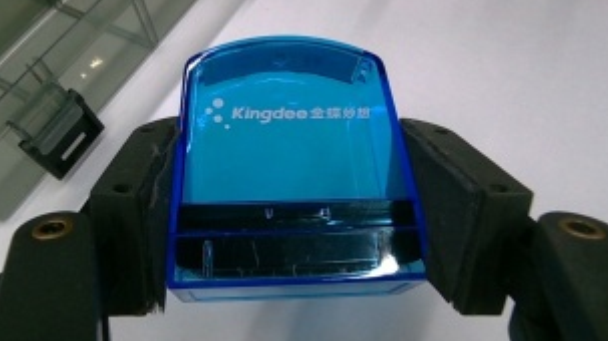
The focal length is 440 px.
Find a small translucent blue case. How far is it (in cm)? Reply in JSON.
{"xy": [297, 217], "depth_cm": 8.8}
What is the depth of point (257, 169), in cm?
9.3
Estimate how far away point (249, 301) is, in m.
0.142
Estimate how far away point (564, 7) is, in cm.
19.2
